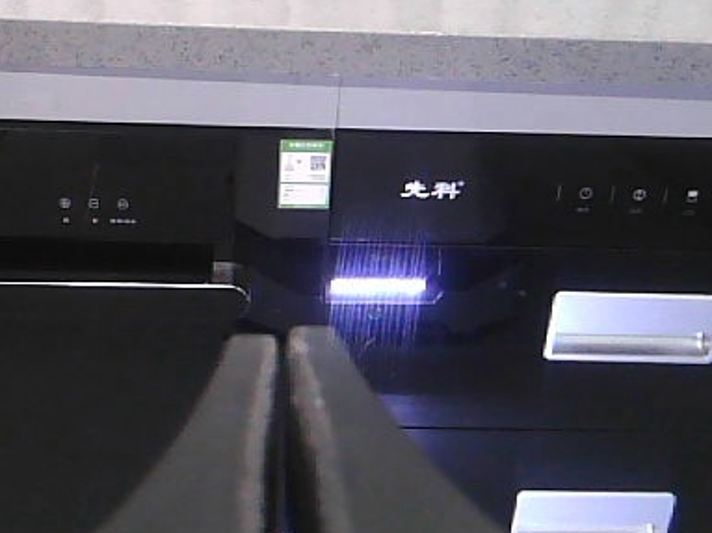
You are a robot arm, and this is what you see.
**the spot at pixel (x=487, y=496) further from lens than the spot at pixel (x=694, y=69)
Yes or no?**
yes

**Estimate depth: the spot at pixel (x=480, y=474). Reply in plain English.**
98.2 centimeters from the camera.

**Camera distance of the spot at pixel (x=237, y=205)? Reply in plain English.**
Depth: 80.0 centimeters.

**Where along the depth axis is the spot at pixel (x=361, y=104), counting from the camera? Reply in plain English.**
Somewhere near 76.1 centimeters.

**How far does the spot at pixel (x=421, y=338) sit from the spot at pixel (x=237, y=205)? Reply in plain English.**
My estimate is 22.0 centimeters.

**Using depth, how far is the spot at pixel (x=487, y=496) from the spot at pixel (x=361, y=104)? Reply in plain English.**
Approximately 45.2 centimeters.

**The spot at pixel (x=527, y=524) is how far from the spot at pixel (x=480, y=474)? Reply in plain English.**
The distance is about 8.7 centimeters.

